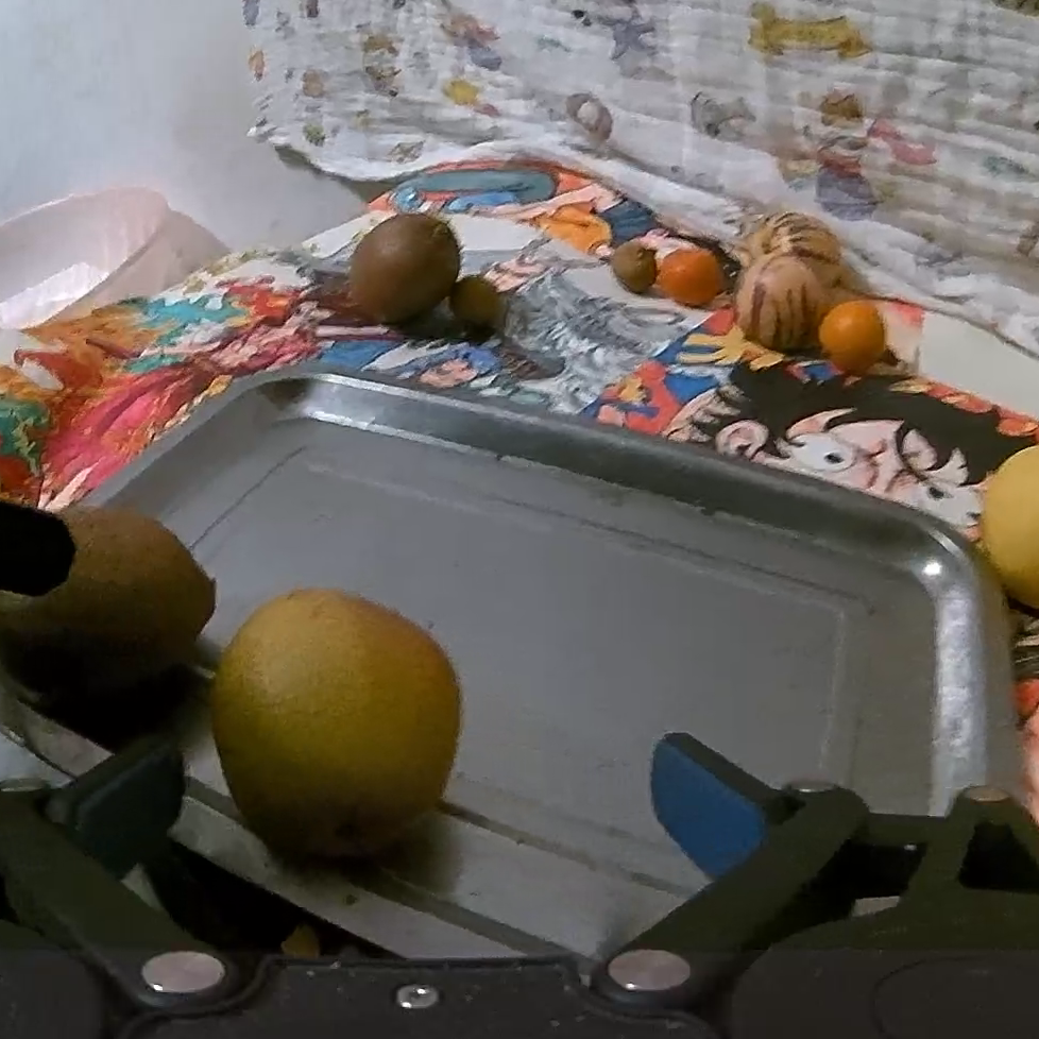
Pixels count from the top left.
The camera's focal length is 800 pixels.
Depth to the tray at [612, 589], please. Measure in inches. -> Approx. 9.6 inches
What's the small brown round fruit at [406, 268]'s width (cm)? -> Approx. 6.1 centimetres
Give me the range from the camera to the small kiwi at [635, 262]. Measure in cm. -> Approx. 40.5 centimetres
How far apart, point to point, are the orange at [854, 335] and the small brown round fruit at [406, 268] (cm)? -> Approx. 21.9 centimetres
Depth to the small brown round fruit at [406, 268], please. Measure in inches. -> Approx. 14.4 inches
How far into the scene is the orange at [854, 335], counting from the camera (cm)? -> Approx. 32.8 centimetres
